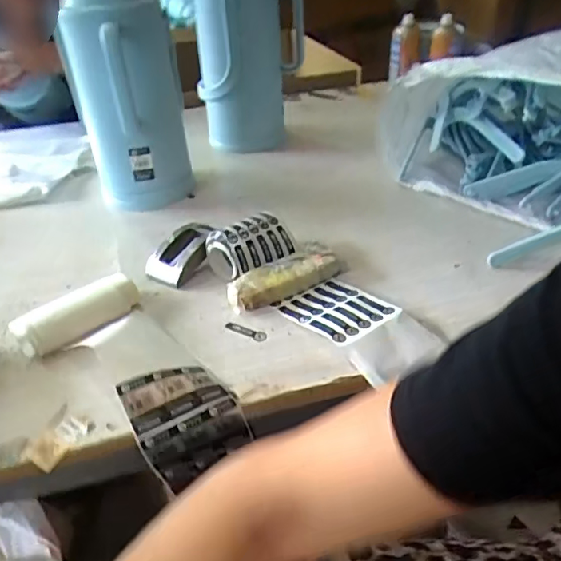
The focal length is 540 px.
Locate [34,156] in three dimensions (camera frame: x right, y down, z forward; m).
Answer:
(-0.511, -0.259, 1.119)

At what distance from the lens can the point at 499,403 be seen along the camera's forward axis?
25.8 centimetres

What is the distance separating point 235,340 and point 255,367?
5.4 centimetres

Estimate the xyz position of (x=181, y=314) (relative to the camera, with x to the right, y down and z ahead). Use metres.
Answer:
(-0.119, 0.041, 0.650)

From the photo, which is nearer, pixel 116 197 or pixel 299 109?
pixel 116 197

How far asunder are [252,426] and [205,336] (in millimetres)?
132

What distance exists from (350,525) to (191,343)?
34.0 centimetres

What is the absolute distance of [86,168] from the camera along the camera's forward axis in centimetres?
101.8

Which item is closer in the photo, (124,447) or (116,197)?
(124,447)

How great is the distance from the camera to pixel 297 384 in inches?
21.43

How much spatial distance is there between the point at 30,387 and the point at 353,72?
1.214m

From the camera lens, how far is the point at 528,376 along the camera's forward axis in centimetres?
24.8

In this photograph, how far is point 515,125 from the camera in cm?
92.5

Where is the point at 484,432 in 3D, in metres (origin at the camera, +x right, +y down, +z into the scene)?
(0.099, 0.074, 0.262)

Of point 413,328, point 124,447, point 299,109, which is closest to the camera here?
point 124,447

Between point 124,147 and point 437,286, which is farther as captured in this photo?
point 124,147

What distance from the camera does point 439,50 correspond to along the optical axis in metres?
1.138

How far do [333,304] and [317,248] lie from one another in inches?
3.77

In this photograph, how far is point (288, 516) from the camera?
12.59 inches

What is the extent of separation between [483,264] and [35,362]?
1.820 feet

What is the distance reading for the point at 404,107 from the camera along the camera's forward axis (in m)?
0.901

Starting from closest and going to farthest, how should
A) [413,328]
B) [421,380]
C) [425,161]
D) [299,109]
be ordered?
[421,380] < [413,328] < [425,161] < [299,109]

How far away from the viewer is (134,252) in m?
0.782
